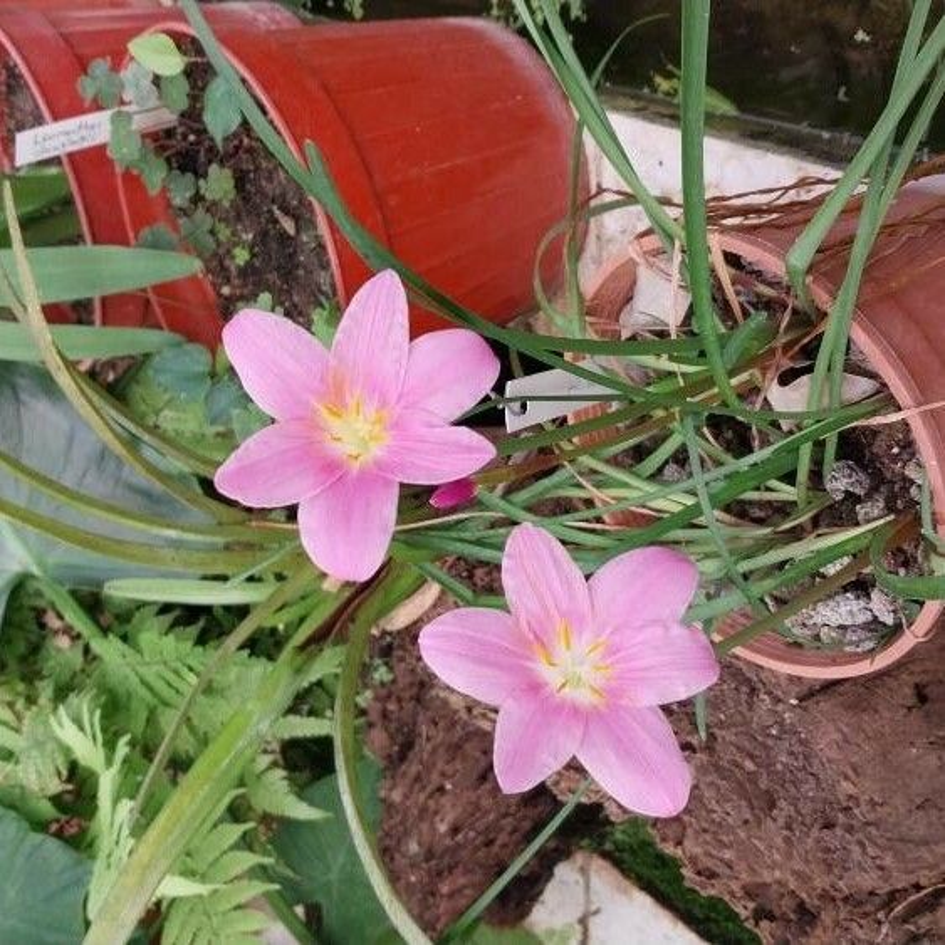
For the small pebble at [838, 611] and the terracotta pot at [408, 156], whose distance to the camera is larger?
The terracotta pot.

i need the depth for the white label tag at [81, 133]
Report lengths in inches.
Around 22 in.

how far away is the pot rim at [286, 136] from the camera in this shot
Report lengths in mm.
Around 528 mm.

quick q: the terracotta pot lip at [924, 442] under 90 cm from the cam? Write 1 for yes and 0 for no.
1

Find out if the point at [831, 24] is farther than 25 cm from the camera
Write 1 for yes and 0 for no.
1

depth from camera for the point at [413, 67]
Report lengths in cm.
Around 58 cm.

